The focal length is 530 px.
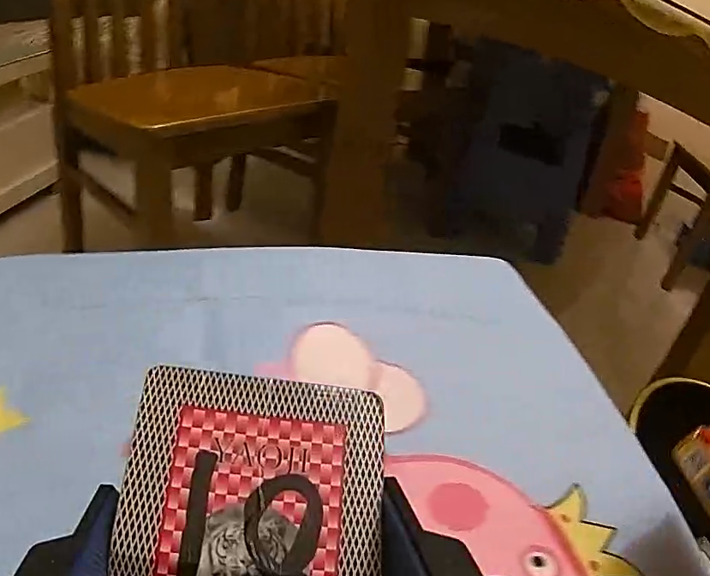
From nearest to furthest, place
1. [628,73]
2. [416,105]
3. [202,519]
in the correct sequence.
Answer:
[202,519]
[628,73]
[416,105]

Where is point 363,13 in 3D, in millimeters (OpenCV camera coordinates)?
(31, -405, 703)

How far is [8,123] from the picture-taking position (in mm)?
1129

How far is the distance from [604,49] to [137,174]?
0.70m

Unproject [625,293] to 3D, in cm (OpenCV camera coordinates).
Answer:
(85.0, -1.0, 148.9)

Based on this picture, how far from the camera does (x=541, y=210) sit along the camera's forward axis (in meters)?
1.42

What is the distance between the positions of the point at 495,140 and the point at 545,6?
0.73 meters

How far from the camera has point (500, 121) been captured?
133.2cm

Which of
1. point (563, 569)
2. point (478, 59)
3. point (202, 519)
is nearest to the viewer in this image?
point (202, 519)

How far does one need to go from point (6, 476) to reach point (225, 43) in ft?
3.77

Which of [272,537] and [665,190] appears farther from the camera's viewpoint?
[665,190]

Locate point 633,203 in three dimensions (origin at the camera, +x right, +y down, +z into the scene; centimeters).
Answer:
(117.1, -38.1, 195.9)

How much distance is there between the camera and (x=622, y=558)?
212 millimetres

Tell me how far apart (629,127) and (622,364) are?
1.08 meters

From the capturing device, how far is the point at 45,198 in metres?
1.31

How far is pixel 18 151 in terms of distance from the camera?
118.3 centimetres

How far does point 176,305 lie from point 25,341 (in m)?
0.09

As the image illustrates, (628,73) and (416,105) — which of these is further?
(416,105)

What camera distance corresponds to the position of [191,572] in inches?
3.57

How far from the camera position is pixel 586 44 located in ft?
2.10

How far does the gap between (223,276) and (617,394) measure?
1047 mm

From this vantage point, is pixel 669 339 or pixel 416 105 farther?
pixel 669 339

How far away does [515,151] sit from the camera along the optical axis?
135.4 cm
